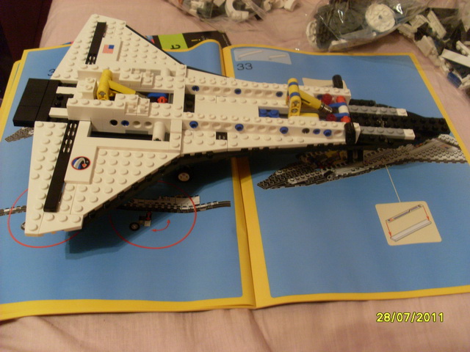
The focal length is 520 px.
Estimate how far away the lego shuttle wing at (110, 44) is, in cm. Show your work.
Edge pixels: (52, 78), (182, 64)
True size ~ 11.1 cm
Size in the image = sqrt((182 - 52)**2 + (78 - 64)**2) = 131 px
Depth = focal length * true size / size in the image = 520 * 11.1 / 131 = 44.1 cm
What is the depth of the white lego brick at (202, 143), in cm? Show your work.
Edge pixels: (182, 141), (227, 142)
True size ~ 3.2 cm
Size in the image = sqrt((227 - 182)**2 + (142 - 141)**2) = 45 px
Depth = focal length * true size / size in the image = 520 * 3.2 / 45 = 37.0 cm
